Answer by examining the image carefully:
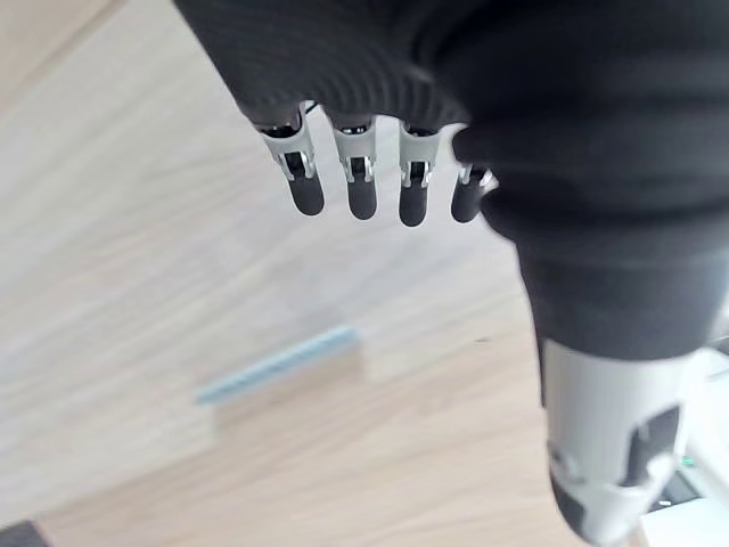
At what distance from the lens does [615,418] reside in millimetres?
63

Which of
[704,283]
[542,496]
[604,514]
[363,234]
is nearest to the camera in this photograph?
[704,283]

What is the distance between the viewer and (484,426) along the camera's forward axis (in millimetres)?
367

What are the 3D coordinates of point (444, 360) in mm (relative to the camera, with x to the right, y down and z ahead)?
(70, 63, 345)

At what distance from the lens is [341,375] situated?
374mm

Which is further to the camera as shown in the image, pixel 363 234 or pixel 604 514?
pixel 363 234

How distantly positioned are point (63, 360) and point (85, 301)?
86 millimetres

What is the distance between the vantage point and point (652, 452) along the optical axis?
6.3 centimetres

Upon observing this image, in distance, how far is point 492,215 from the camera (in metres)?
0.065

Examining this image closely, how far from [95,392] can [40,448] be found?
0.138 meters

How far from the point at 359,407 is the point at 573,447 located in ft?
1.089

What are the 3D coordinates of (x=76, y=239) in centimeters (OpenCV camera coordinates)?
(-30.4, -5.7, 36.8)

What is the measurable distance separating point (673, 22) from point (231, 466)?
506mm

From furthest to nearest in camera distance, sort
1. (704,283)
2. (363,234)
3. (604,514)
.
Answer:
(363,234) → (604,514) → (704,283)

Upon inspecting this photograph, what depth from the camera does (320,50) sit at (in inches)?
2.61

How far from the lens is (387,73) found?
69 mm

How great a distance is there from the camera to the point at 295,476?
432 mm

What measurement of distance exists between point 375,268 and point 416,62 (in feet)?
0.852

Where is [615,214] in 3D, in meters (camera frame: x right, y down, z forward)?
(0.033, -0.011, 0.049)

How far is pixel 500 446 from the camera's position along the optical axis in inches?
14.67

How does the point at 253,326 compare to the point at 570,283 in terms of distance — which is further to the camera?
the point at 253,326

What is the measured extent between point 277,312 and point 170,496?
0.309 meters
